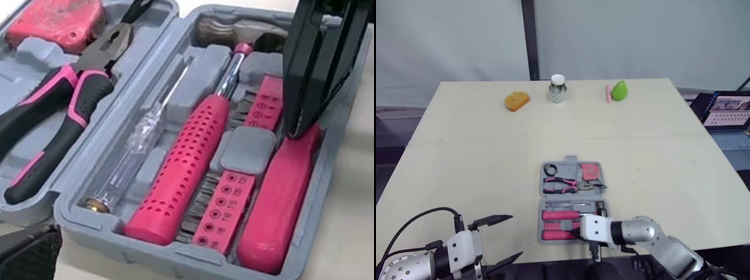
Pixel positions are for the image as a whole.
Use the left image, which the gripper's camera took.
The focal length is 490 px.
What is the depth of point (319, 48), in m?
0.232
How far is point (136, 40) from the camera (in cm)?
32.4
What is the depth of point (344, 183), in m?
0.251
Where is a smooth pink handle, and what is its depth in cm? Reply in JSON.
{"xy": [283, 196], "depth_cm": 22.5}
